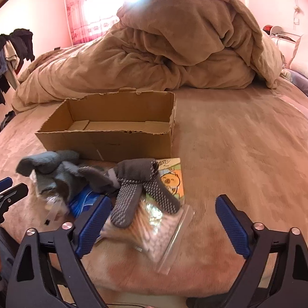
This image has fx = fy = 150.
**Which is further into the scene, the cardboard box at (108, 139) or point (267, 119)?**
point (267, 119)

**What's the camera depth reading for the bed at (247, 147), in mm?**
approximately 229 millimetres

**Need depth of point (160, 117) from the camera. Use mm.**
approximately 285 millimetres

**Is it more than 80 millimetres from the camera to point (110, 269)? (Y/N)**
Y

**Kindly provide the distance between the bed at (247, 147) and the cardboard box at (108, 139). Use mm.**
approximately 236 millimetres

**Next, the distance between point (216, 123) and point (110, 269). Use mm.**
approximately 316 millimetres

